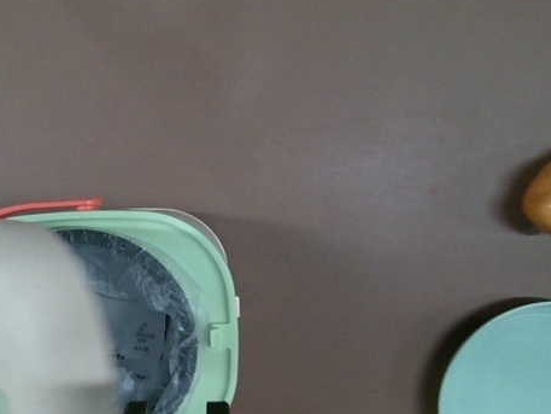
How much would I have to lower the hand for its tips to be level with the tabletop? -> 29.4 cm
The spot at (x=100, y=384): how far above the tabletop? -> 27.4 cm
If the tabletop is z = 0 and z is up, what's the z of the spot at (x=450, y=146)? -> 0.0 cm
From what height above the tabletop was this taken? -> 44.1 cm
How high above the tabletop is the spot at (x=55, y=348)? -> 27.8 cm
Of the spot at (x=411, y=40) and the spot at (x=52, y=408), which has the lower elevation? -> The spot at (x=411, y=40)
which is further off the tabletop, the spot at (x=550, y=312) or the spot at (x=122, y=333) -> The spot at (x=122, y=333)
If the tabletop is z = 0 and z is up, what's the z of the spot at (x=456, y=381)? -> 1.6 cm
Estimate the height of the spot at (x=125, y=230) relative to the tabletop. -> 17.0 cm
